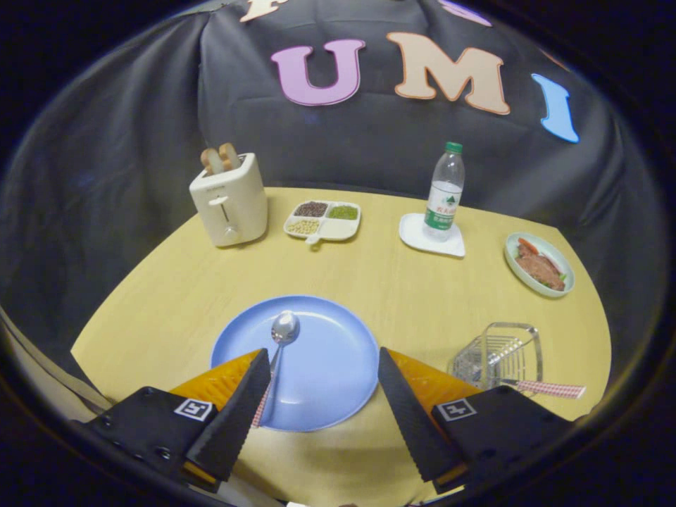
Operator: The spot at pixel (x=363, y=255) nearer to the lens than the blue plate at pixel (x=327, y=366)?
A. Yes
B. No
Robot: B.
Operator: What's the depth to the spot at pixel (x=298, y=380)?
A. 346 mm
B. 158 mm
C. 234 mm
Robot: C.
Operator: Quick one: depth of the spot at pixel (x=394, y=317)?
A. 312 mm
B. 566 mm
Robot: A.
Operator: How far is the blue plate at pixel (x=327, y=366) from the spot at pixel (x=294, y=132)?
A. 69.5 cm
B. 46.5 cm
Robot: A.
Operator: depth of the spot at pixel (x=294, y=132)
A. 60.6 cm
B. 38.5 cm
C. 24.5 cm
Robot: A.
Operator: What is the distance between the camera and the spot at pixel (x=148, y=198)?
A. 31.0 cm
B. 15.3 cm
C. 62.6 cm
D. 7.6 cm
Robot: C.
